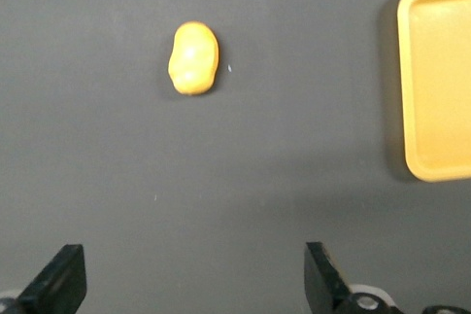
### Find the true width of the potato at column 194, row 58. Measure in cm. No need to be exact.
Somewhere near 6cm.

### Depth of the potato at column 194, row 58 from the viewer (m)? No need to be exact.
Roughly 0.48m from the viewpoint.

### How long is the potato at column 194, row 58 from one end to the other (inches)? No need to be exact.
4in or so.

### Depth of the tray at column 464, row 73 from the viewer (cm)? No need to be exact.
About 51cm from the camera.

